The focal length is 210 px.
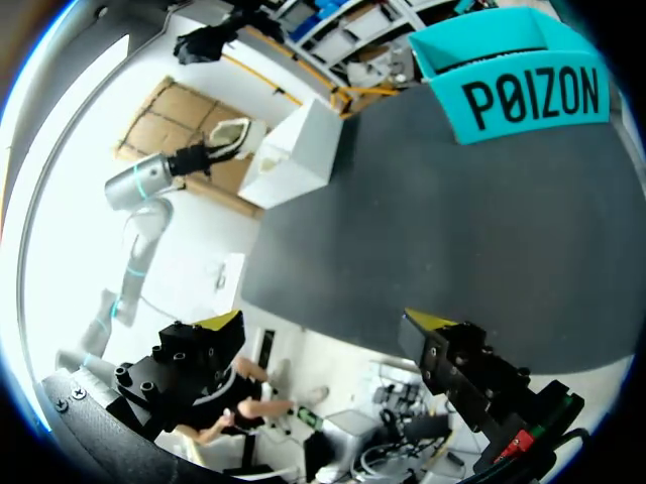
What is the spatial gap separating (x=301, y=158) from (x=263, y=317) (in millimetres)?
1075

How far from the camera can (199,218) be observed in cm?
141.2

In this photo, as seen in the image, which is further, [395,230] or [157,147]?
[157,147]

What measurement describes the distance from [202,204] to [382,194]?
145.5 cm

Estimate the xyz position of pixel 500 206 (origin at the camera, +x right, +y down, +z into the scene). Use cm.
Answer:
(26.5, -5.1, 24.1)

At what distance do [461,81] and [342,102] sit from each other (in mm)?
2240

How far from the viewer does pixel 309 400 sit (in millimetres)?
1161

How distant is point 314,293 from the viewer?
484 millimetres

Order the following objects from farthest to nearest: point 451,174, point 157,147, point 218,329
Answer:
point 157,147 → point 451,174 → point 218,329

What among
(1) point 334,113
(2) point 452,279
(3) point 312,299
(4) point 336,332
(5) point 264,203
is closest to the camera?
(2) point 452,279

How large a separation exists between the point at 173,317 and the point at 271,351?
36.14 inches

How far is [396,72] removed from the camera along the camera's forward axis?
4.115 feet

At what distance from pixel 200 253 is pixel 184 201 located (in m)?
0.415

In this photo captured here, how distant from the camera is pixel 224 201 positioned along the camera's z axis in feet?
4.672

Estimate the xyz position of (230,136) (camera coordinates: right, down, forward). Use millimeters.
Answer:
(-242, -267, 469)

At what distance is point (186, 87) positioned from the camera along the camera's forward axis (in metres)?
1.174

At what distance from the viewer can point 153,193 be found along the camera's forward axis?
379 millimetres

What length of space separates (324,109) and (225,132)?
34.0 cm

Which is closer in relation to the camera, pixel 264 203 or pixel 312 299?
pixel 312 299

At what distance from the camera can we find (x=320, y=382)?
4.014 ft

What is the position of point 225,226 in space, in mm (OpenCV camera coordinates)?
(-770, -106, 1544)

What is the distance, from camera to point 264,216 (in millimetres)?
861

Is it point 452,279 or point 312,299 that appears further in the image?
point 312,299
